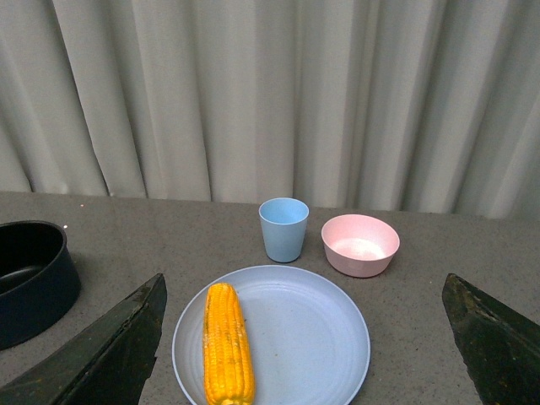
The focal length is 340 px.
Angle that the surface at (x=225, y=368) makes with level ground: 5°
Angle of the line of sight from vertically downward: 60°
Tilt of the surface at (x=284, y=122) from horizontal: 90°
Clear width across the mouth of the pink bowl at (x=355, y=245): 0.113 m
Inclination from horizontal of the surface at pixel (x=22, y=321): 82°
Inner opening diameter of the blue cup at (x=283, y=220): 0.074 m
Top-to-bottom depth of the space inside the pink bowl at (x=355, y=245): 0.042 m
